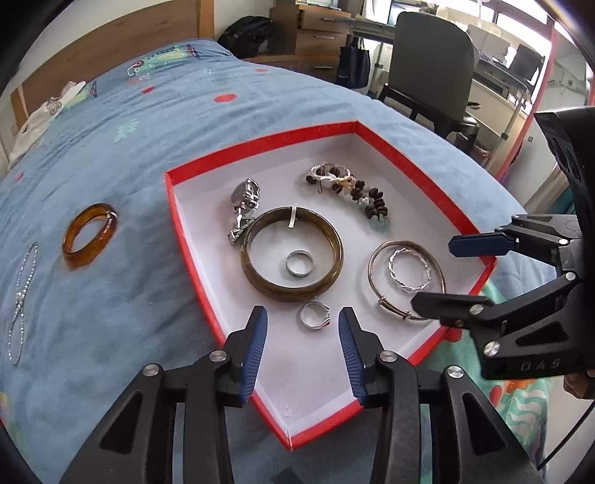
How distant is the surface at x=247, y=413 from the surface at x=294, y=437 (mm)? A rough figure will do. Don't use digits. Thirty-six millimetres.
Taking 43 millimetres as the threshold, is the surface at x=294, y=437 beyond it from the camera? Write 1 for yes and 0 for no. 1
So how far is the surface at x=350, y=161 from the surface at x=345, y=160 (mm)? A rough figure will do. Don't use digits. Five millimetres.
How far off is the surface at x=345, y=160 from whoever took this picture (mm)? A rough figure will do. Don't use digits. Two hundred thirty-one millimetres.
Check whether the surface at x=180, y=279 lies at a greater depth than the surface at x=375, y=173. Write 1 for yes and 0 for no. 0
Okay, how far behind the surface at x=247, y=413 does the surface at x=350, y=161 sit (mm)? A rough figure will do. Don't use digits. One hundred twenty-five millimetres.
